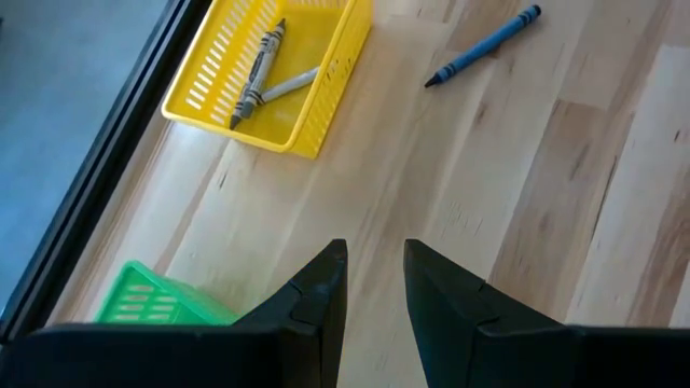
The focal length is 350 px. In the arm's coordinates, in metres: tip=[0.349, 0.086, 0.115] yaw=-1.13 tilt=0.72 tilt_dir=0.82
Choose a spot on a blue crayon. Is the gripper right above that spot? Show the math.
Blue crayon: at (485, 43)
Spot straight below the gripper: (423, 283)
Offset right in the image: about 0.055 m
Offset up in the image: about 0.160 m
Image right, in the arm's axes = (cos(yaw), sin(yaw)) = (cos(-1.13), sin(-1.13)) = (0.427, -0.904)
Image up, in the arm's axes = (-sin(yaw), cos(yaw)) = (0.904, 0.427)
Move = offset right * image right + offset up * image up = 0.055 * (0.427, -0.904) + 0.160 * (0.904, 0.427) = (0.168, 0.019) m
Goal = tip + move = (0.349, 0.086) + (0.168, 0.019) = (0.517, 0.105) m
Distance to move = sqrt(0.168^2 + 0.019^2) = 0.169 m
Lined up (within 0.02 m)? 0.169 >= 0.02, so no
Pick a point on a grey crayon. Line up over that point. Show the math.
Grey crayon: at (254, 87)
Spot straight below the gripper: (423, 283)
Offset right in the image: about -0.119 m
Offset up in the image: about 0.152 m
Image right, in the arm's axes = (cos(yaw), sin(yaw)) = (cos(-1.13), sin(-1.13)) = (0.427, -0.904)
Image up, in the arm's axes = (-sin(yaw), cos(yaw)) = (0.904, 0.427)
Move = offset right * image right + offset up * image up = -0.119 * (0.427, -0.904) + 0.152 * (0.904, 0.427) = (0.087, 0.172) m
Goal = tip + move = (0.349, 0.086) + (0.087, 0.172) = (0.436, 0.258) m
Distance to move = sqrt(0.087^2 + 0.172^2) = 0.193 m
Lined up before the move (within 0.02 m)? 0.193 >= 0.02, so no
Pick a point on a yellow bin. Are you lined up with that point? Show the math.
Yellow bin: at (327, 23)
Spot straight below the gripper: (423, 283)
Offset right in the image: about -0.063 m
Offset up in the image: about 0.211 m
Image right, in the arm's axes = (cos(yaw), sin(yaw)) = (cos(-1.13), sin(-1.13)) = (0.427, -0.904)
Image up, in the arm's axes = (-sin(yaw), cos(yaw)) = (0.904, 0.427)
Move = offset right * image right + offset up * image up = -0.063 * (0.427, -0.904) + 0.211 * (0.904, 0.427) = (0.164, 0.147) m
Goal = tip + move = (0.349, 0.086) + (0.164, 0.147) = (0.513, 0.233) m
Distance to move = sqrt(0.164^2 + 0.147^2) = 0.220 m
Lined up (within 0.02 m)? 0.220 >= 0.02, so no
